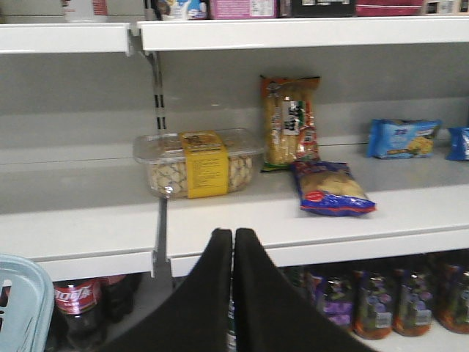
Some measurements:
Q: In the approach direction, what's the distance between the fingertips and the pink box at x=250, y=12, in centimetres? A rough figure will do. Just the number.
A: 43
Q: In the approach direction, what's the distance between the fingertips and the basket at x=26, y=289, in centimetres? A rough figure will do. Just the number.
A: 18
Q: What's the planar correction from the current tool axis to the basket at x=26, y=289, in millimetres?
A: left by 197, down by 166
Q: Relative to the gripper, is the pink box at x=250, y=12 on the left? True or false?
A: false
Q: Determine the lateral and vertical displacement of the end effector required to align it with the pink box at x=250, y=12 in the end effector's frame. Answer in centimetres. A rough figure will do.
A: right by 3, up by 9
